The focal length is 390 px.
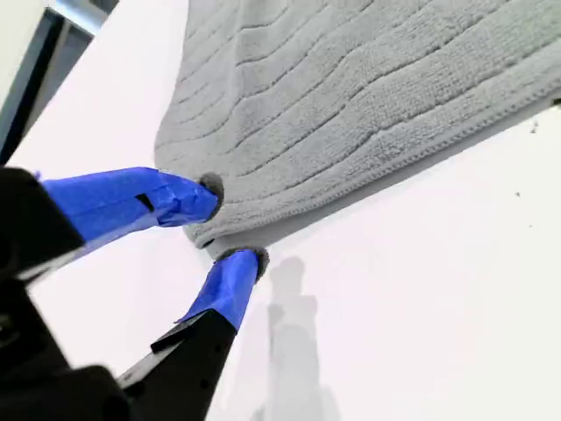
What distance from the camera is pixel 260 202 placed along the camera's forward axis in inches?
7.34

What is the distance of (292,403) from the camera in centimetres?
14.6

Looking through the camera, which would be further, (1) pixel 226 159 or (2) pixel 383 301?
(1) pixel 226 159

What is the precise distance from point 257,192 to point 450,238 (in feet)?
0.311

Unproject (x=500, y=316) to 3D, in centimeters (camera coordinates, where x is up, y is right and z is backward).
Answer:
(-2.9, 6.0, -11.0)

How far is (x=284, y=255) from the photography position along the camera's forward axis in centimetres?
17.2

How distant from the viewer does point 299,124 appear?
0.188m

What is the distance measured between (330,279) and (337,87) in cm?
8.6

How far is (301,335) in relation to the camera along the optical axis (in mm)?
153

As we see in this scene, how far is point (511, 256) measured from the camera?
0.112 m

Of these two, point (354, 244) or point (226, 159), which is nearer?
point (354, 244)

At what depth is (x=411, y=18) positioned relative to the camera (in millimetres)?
161

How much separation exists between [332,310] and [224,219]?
0.247ft

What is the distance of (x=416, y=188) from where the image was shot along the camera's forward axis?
0.139 metres

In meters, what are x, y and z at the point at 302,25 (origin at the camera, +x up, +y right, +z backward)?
(0.098, 0.010, -0.211)

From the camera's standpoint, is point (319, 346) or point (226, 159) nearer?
point (319, 346)

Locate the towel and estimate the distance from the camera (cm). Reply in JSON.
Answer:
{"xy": [351, 97], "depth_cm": 17.0}

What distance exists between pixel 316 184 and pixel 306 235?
2.2 centimetres
